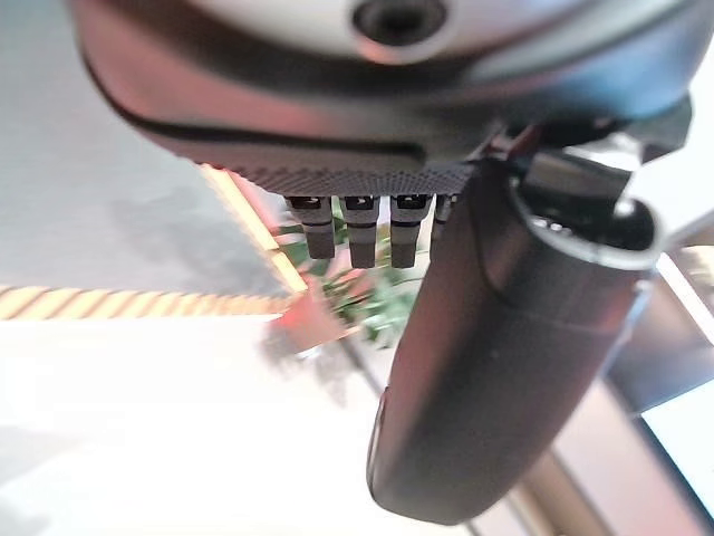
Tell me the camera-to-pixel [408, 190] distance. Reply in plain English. 8.0 centimeters.
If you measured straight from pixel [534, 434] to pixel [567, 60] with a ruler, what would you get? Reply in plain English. Close to 6.4 centimeters.
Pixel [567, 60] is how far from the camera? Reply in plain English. Roughly 4.6 centimeters from the viewpoint.
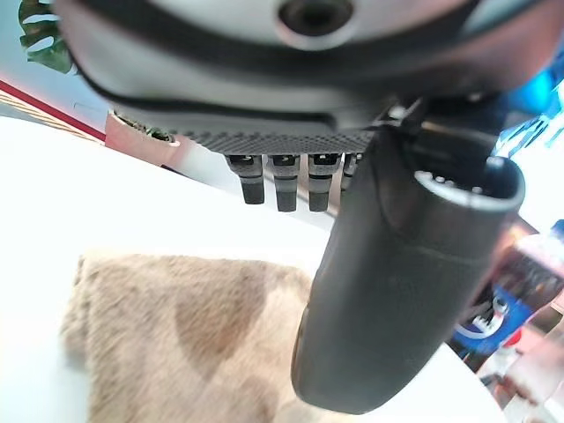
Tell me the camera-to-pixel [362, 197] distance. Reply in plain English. 6.0 centimeters.
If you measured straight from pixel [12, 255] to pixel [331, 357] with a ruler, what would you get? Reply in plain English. Close to 17.8 centimeters.
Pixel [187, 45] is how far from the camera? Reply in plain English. Roughly 4.3 centimeters from the viewpoint.
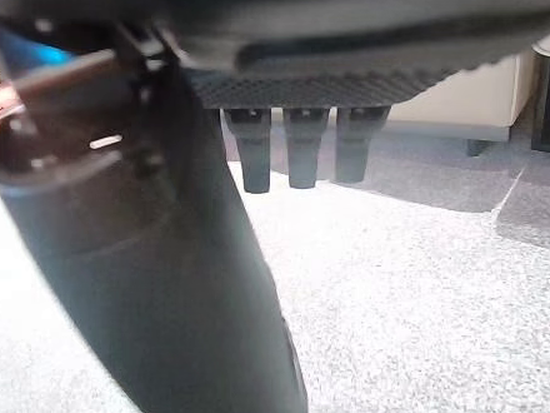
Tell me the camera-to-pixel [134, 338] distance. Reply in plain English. 7.5 centimeters.
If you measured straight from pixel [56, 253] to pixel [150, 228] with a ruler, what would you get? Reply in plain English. Close to 1.6 centimeters.
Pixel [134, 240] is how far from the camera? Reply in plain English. Roughly 6.6 centimeters from the viewpoint.
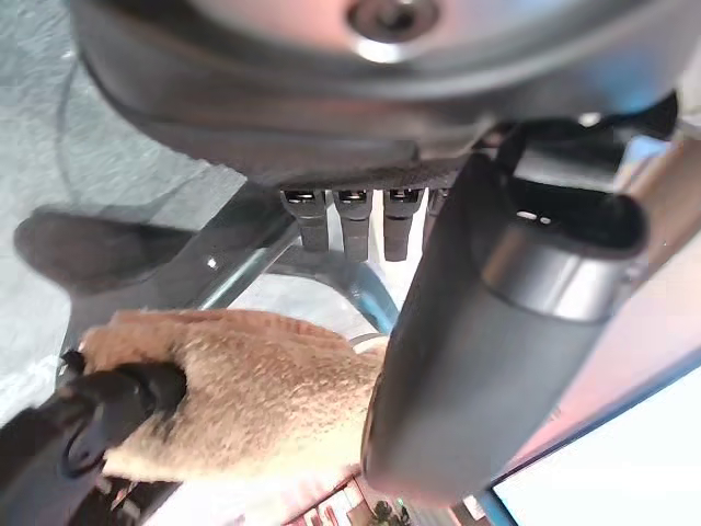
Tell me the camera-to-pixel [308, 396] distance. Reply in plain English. 13.8 centimeters.
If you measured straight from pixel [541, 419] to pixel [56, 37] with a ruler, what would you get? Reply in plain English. Close to 62.3 centimeters.
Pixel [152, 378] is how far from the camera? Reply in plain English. Roughly 14.4 centimeters from the viewpoint.
